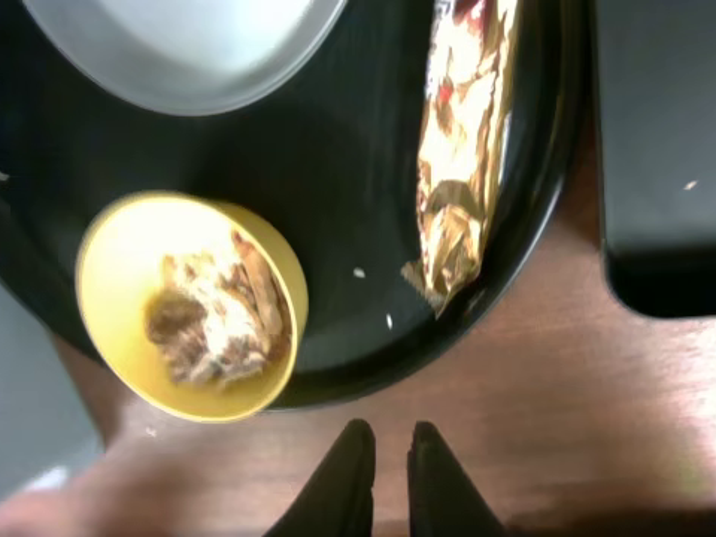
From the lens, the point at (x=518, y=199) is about 22 centimetres away.
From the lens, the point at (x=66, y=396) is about 35 centimetres away.
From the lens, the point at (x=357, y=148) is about 24 centimetres away.
